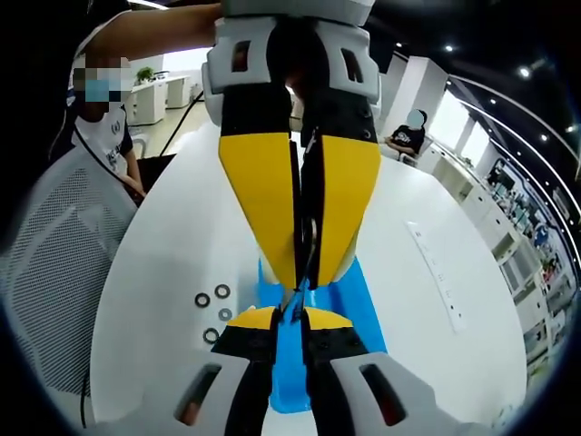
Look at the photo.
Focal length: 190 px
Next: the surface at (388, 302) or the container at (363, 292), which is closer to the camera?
the container at (363, 292)

